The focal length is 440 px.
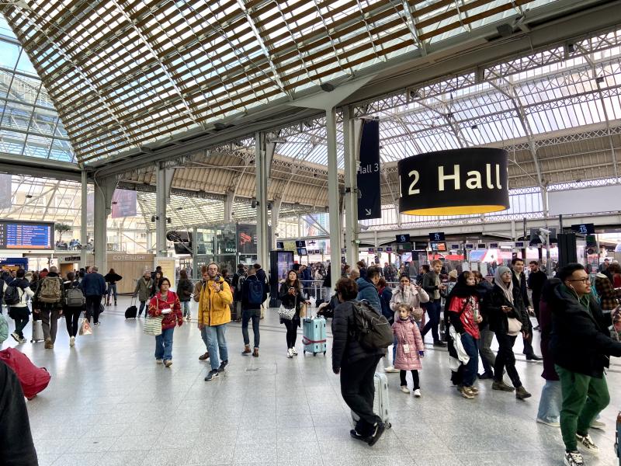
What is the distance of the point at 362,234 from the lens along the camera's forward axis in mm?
40188

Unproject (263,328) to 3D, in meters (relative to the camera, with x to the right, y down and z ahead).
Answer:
(-1.23, 2.49, 11.45)

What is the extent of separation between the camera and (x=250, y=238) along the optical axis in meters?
17.4

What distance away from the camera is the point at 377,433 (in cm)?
396

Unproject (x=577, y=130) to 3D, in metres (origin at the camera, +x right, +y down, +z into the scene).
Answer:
(16.25, -6.27, 26.64)

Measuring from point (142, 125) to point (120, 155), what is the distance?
3.59 metres

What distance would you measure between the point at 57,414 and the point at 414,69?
1114cm

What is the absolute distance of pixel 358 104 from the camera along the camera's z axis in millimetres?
13367

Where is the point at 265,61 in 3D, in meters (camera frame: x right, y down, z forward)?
(-1.30, -4.91, 12.55)

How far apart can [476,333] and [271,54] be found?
985 cm

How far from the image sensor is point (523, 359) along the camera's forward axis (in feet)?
23.1

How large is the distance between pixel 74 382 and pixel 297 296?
3524 mm

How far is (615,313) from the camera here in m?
4.36

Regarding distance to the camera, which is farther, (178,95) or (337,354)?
(178,95)

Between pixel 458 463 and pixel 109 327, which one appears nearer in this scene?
pixel 458 463

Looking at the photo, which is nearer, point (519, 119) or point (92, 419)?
point (92, 419)

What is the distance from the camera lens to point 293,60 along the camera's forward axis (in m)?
12.3

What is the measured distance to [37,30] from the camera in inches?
594

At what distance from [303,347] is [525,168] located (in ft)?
95.5

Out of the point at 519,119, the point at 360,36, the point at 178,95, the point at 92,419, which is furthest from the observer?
the point at 519,119

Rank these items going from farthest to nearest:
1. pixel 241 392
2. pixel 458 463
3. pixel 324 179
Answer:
pixel 324 179, pixel 241 392, pixel 458 463

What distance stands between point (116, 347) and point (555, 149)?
1183 inches

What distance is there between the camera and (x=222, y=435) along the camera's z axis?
413 cm
